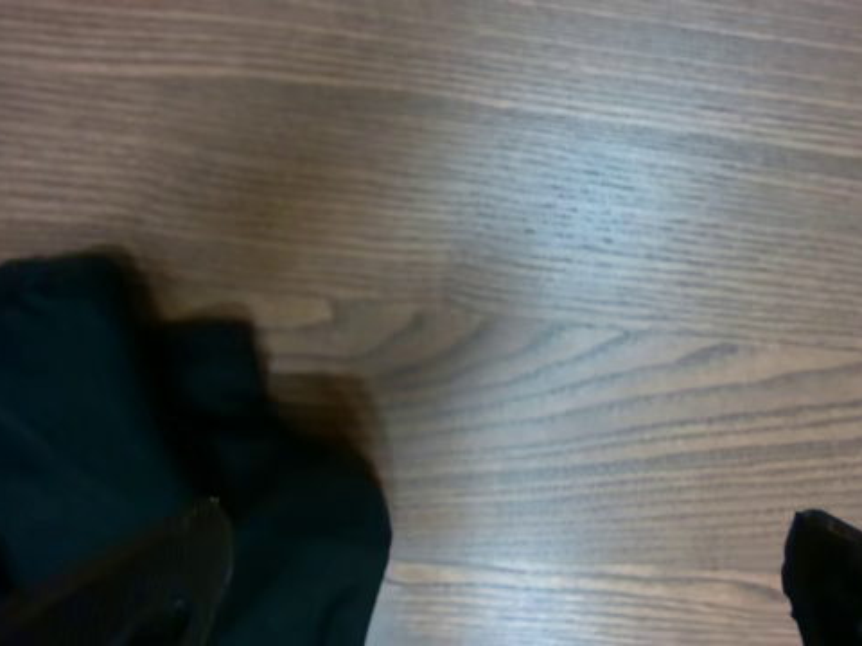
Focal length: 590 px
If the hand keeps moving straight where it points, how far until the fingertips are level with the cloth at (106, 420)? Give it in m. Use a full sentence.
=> In the pointing direction, the distance still to close between the jaws and the cloth at (106, 420) is 0.11 metres.
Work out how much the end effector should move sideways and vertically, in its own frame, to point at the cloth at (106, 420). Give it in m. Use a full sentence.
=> The sideways and vertical offset from the gripper's axis to the cloth at (106, 420) is 0.16 metres left and 0.06 metres down.
